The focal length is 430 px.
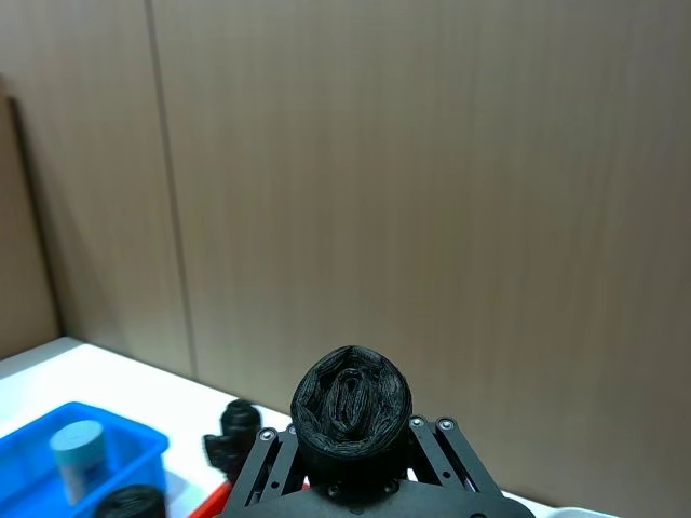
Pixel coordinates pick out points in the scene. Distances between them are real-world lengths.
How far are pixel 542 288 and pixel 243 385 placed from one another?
46.3 centimetres

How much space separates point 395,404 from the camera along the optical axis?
134 mm

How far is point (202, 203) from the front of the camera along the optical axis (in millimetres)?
613

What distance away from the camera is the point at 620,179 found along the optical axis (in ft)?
1.186

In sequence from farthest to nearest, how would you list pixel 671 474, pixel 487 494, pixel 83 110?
pixel 83 110
pixel 671 474
pixel 487 494

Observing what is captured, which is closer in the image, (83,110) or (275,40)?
(275,40)

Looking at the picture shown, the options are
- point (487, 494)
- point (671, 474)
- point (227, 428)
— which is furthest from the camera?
point (671, 474)

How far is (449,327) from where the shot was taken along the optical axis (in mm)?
473

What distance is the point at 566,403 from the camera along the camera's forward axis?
430 millimetres

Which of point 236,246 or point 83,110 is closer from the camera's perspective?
point 236,246

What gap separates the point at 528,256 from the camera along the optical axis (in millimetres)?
414

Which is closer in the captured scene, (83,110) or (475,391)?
(475,391)

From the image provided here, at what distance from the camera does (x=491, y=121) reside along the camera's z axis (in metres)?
0.400

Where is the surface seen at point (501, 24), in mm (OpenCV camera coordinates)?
(141, -210, 376)

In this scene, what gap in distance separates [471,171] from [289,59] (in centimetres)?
24.6

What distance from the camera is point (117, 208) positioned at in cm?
70.8

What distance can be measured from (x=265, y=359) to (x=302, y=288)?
142 mm

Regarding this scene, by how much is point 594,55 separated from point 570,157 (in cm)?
8.3

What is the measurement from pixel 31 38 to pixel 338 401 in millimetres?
868

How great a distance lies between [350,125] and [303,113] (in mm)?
63

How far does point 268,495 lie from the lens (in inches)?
4.95

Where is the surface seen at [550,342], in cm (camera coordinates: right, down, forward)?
(20.7, 8.3, 42.4)

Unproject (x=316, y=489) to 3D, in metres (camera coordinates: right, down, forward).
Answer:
(-0.008, 0.064, 0.118)
